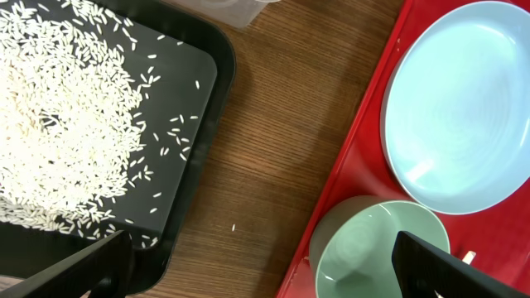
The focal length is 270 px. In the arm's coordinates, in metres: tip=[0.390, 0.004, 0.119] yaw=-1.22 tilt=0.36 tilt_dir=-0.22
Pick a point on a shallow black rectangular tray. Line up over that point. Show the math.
Shallow black rectangular tray: at (34, 248)
Going straight down, the gripper lands at: (233, 167)
Gap right in the image ≈ -0.140 m
Gap up in the image ≈ -0.052 m
Image right, in the arm's axes = (cos(yaw), sin(yaw)) = (cos(-1.22), sin(-1.22)) = (0.344, -0.939)
Image up, in the arm's axes = (-sin(yaw), cos(yaw)) = (0.939, 0.344)
Move = gap right * image right + gap up * image up = -0.140 * (0.344, -0.939) + (-0.052) * (0.939, 0.344) = (-0.097, 0.114) m
Target = tip + move = (0.390, 0.004) + (-0.097, 0.114) = (0.293, 0.118) m
Distance to move = sqrt((-0.097)^2 + 0.114^2) = 0.150 m
Lined up to begin with (within 0.02 m)? 0.150 >= 0.02, so no
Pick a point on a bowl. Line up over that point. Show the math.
Bowl: at (455, 112)
Going straight down, the gripper lands at: (233, 167)
Gap right in the image ≈ 0.204 m
Gap up in the image ≈ 0.047 m
Image right, in the arm's axes = (cos(yaw), sin(yaw)) = (cos(-1.22), sin(-1.22)) = (0.344, -0.939)
Image up, in the arm's axes = (-sin(yaw), cos(yaw)) = (0.939, 0.344)
Move = gap right * image right + gap up * image up = 0.204 * (0.344, -0.939) + 0.047 * (0.939, 0.344) = (0.114, -0.175) m
Target = tip + move = (0.390, 0.004) + (0.114, -0.175) = (0.504, -0.171) m
Distance to move = sqrt(0.114^2 + (-0.175)^2) = 0.209 m
Lined up to begin with (within 0.02 m)? 0.209 >= 0.02, so no
